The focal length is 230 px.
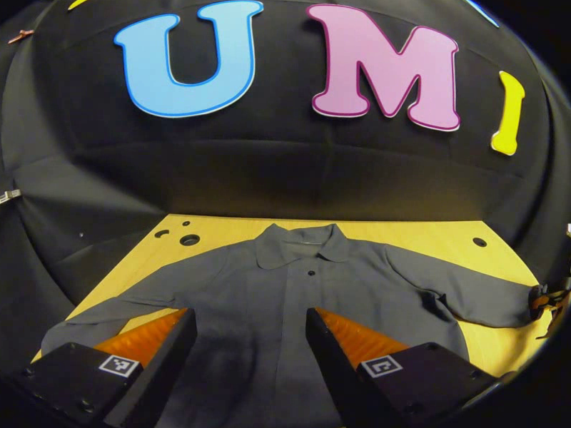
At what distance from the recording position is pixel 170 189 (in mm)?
559

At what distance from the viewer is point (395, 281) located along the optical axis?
39.4 cm

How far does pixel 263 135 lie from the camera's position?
446 mm

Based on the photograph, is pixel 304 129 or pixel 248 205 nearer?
pixel 304 129

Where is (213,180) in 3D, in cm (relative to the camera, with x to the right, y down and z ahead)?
(-17.6, -9.3, 53.5)

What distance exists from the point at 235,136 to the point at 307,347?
1.488 feet

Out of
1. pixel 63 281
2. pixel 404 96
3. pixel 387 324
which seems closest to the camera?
pixel 387 324

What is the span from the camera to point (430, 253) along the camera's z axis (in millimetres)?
483

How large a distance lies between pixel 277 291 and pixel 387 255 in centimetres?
26.2

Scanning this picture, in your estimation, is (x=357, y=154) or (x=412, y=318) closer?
(x=412, y=318)

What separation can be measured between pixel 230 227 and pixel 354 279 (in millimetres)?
353

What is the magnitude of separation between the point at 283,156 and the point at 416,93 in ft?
1.115

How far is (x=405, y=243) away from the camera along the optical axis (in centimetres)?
52.6

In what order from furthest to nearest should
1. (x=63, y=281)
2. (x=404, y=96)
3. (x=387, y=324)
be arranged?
(x=63, y=281) → (x=404, y=96) → (x=387, y=324)

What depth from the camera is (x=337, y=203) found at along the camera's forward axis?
56.1cm

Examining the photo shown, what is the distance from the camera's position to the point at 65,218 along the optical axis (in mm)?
463

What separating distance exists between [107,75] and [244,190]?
0.499 meters

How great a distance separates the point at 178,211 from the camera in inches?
24.37

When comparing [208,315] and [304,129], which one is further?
[304,129]

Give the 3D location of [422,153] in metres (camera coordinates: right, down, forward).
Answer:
(0.327, -0.157, 0.449)

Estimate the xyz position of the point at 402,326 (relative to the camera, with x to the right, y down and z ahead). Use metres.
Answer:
(0.188, 0.192, 0.278)

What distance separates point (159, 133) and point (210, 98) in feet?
0.528

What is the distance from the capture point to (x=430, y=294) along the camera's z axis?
1.121 feet
